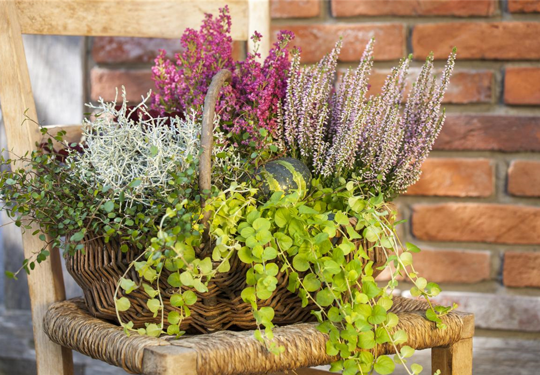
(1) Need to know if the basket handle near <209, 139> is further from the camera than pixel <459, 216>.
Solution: No.
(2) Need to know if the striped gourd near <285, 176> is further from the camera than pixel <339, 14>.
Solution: No.
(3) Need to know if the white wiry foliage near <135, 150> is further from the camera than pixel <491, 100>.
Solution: No.
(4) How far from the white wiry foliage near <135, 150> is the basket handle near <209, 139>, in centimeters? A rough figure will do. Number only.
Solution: 12
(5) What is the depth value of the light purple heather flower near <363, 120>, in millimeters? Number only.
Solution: 1017
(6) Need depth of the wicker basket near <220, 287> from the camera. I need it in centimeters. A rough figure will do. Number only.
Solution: 93
